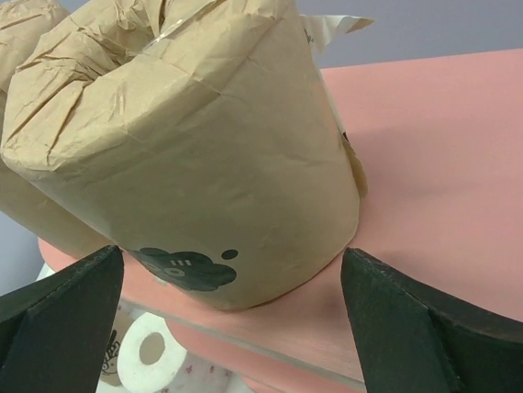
### Camera's-eye view: which sideways move, right or left, would risk hitting the white roll seen at (165, 374)?
left

### If this photo were printed across a two-page spread, which page would the pink board seen at (489, 133) be on, right or left?
right

### To drop the pink board seen at (489, 133) out of the shot soonest, which way should the camera pan, right or left?
left

### Suppose the white roll seen at (165, 374) gets bumped leftward in the photo. Does that move it toward the centre?
no

